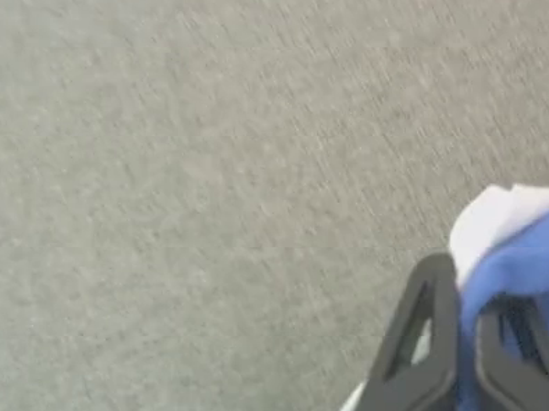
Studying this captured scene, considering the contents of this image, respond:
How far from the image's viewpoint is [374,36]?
209 mm

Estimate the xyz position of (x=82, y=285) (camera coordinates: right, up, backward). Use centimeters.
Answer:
(-5.0, -2.2, -21.2)

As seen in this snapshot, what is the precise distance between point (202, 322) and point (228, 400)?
0.072 ft

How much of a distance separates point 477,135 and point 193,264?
8.5cm

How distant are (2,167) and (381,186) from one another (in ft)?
0.394

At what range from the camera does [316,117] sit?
0.672 feet

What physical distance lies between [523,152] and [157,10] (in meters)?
0.134

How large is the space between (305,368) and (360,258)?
3.0cm

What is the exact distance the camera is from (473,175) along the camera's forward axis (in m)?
0.179

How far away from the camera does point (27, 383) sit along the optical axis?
20.7 cm

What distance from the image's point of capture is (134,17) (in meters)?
0.248

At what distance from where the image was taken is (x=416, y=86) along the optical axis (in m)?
0.196

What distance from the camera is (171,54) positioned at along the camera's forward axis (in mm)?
235

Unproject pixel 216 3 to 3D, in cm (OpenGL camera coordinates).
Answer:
(-1.9, 6.6, -23.7)

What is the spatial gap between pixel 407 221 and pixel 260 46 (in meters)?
0.078

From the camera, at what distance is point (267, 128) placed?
8.25 inches

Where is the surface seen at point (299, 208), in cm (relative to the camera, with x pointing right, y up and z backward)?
(0.7, -0.1, -19.5)

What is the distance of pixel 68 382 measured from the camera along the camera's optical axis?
20.2 centimetres
